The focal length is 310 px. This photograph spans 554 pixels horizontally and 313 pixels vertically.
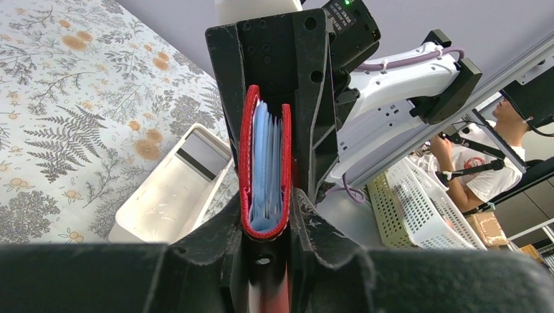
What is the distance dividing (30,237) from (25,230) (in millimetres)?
10

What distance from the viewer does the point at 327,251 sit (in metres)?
0.072

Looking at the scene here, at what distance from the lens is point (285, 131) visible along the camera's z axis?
126mm

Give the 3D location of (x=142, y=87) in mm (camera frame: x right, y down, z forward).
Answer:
(-279, -143, 634)

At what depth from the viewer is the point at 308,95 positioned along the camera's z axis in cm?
18.0

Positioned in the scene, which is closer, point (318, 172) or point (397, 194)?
point (318, 172)

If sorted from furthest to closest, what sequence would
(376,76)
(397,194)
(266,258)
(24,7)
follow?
1. (397,194)
2. (24,7)
3. (376,76)
4. (266,258)

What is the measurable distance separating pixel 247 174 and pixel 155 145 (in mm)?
499

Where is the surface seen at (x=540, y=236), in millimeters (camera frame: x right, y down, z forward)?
(3104, 937, 3607)

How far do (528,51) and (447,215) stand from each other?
1.626ft

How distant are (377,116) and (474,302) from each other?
527 mm

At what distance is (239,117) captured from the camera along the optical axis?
0.606 ft

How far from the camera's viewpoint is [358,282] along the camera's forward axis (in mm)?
32

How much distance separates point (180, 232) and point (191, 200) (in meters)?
0.070

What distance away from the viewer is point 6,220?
345mm

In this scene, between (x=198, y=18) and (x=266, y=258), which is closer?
(x=266, y=258)

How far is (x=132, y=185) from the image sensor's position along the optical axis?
48.0 centimetres

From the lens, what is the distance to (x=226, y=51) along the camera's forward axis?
7.50 inches

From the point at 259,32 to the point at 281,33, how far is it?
0.014 meters

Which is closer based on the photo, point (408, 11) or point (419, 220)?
point (408, 11)

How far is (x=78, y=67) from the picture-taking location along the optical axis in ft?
1.815

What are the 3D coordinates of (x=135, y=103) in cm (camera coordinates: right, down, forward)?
(-27.5, -10.3, 59.3)

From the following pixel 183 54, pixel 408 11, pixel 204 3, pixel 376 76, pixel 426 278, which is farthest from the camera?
pixel 183 54
